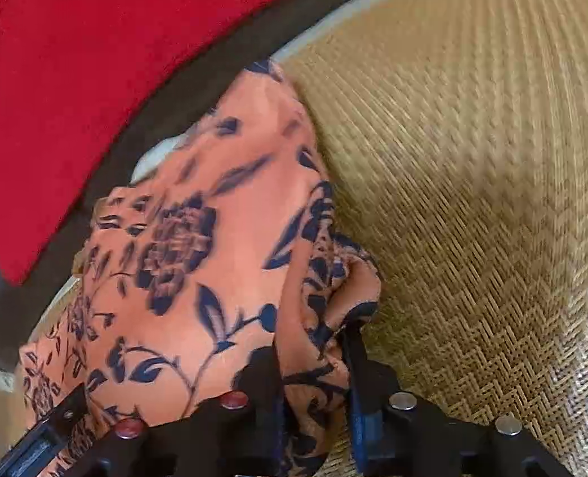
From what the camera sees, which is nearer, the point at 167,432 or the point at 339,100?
the point at 167,432

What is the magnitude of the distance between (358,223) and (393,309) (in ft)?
0.16

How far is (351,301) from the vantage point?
125 millimetres

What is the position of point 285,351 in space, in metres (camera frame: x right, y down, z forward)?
(-0.003, 0.037, 0.108)

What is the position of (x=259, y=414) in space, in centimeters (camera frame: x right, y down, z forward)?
(-0.9, 4.7, 8.3)

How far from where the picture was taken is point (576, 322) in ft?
0.32

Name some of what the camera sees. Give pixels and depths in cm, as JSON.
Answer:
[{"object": "mat", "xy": [561, 184], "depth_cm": 11.8}]

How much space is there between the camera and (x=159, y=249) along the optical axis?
206mm

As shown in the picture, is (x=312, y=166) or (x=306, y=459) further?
(x=312, y=166)

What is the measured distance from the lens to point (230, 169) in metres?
0.20

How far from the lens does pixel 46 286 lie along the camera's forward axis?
0.51m

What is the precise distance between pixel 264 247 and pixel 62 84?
0.36 meters

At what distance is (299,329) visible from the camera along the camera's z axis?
10.9 cm

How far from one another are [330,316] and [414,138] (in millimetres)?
110

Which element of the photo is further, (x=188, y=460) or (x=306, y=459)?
(x=306, y=459)

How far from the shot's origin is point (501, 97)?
151 millimetres

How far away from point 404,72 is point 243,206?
0.440ft

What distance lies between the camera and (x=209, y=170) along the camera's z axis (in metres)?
0.21
